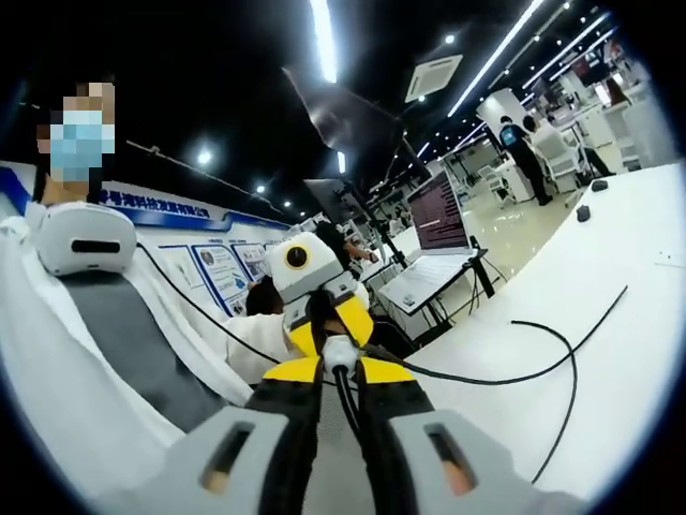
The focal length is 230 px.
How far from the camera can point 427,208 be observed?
727mm

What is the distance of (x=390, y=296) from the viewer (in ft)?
2.304

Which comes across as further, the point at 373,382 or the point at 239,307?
the point at 239,307

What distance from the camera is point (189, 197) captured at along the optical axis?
2.357 m

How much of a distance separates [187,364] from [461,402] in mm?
447

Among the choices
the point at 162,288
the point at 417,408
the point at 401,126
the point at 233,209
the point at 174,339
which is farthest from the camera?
the point at 233,209

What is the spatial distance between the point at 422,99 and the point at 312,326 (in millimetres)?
4376

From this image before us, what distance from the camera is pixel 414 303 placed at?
1.811 feet

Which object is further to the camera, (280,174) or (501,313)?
(280,174)

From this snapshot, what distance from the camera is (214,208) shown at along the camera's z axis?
2784 millimetres

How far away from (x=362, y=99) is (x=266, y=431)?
1.811 ft

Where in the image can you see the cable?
(344,399)

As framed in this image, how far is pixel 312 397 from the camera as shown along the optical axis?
0.071 metres

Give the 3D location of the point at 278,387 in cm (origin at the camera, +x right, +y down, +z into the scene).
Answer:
(-2.5, 5.0, 7.5)

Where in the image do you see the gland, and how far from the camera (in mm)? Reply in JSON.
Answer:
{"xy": [339, 352], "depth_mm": 121}

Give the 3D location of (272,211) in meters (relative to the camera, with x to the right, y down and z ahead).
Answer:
(-1.415, -0.934, 4.315)

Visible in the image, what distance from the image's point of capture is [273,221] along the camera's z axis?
4395mm

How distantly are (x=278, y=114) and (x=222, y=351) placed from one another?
2.804 metres

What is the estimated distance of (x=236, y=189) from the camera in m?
3.149
